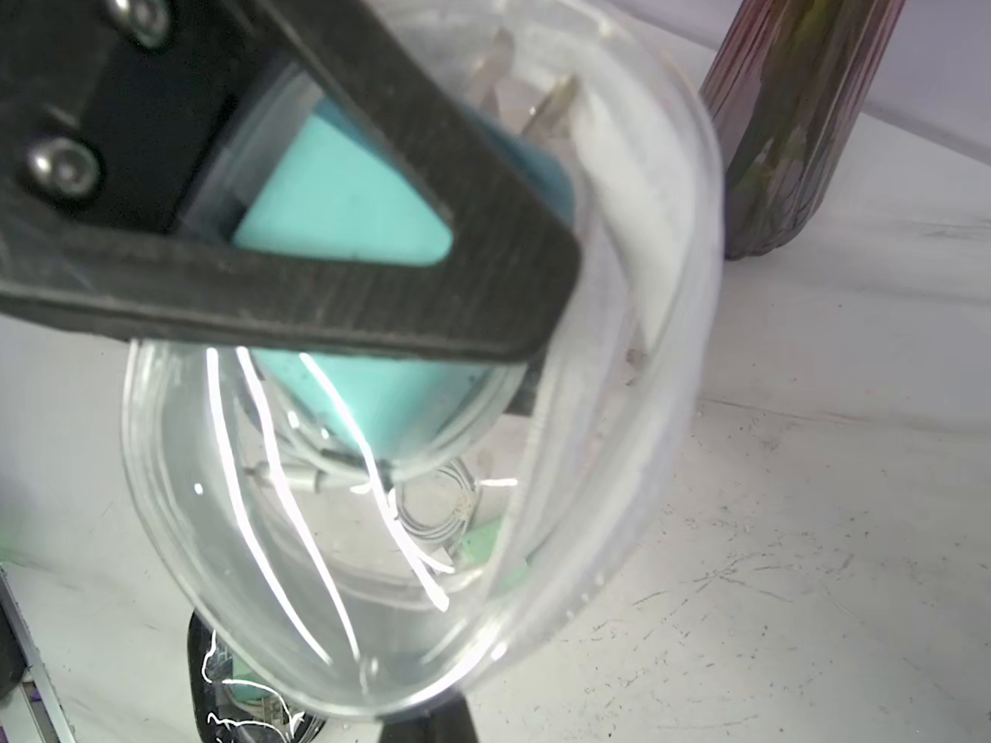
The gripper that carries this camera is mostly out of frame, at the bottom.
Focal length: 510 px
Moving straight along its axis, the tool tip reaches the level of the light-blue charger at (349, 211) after 8mm.
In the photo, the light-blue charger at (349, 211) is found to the left of the gripper.
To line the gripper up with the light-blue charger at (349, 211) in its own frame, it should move 10mm to the left and 81mm up.
